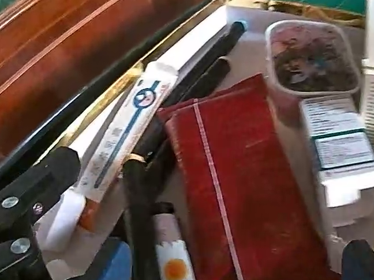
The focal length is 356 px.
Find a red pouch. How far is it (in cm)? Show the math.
Location: (241, 207)
Opposite edges: (186, 224), (299, 188)
Apparent span = sqrt((299 - 186)^2 + (224 - 188)^2) = 119 px
True span ≈ 7.0 cm
Depth = focal length * true span / apparent span = 356 * 7.0 / 119 = 20.9 cm
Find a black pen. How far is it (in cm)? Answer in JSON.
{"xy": [149, 270], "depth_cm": 18.5}
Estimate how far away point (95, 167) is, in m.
0.252
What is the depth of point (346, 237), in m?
0.196
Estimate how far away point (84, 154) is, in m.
0.267
